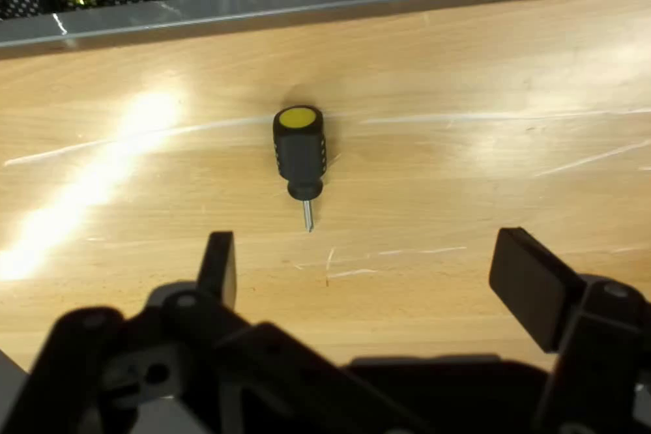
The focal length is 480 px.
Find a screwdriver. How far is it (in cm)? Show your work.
Position in the image: (300, 153)
Endpoints: (278, 170), (327, 166)
Size in pixels = √((327 - 278)² + (170 - 166)²) = 49 px
Physical size ≈ 2.9 cm
Depth = focal length · physical size / size in pixels = 480 · 2.9 / 49 = 28.4 cm
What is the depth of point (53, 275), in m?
0.415
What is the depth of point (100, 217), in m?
0.364
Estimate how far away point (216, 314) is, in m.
0.104
